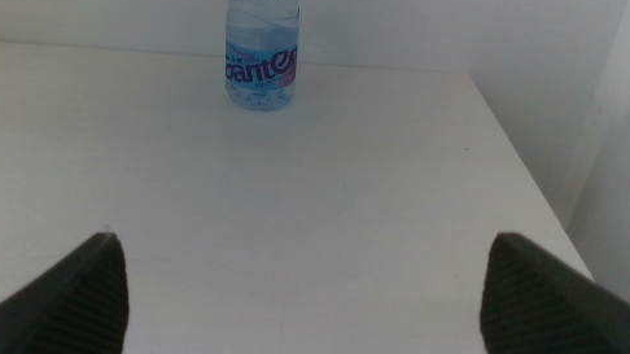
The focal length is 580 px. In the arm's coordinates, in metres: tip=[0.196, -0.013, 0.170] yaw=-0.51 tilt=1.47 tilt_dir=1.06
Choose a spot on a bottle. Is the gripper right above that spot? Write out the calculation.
Bottle: pixel (262, 16)
Where the gripper would land: below the picture
Gap right in the picture ≈ -0.014 m
Gap up in the picture ≈ 0.392 m
Picture right, in the arm's axes = (cos(yaw), sin(yaw)) = (cos(-0.51), sin(-0.51)) = (0.873, -0.488)
Picture up, in the arm's axes = (-sin(yaw), cos(yaw)) = (0.488, 0.873)
Move = gap right · picture right + gap up · picture up = -0.014 · (0.873, -0.488) + 0.392 · (0.488, 0.873) = (0.179, 0.349) m
New position = tip + move = (0.196, -0.013) + (0.179, 0.349) = (0.375, 0.336) m
Distance to move = √(0.179² + 0.349²) = 0.392 m
Lined up (within 0.02 m)? 0.392 ≥ 0.02, so no
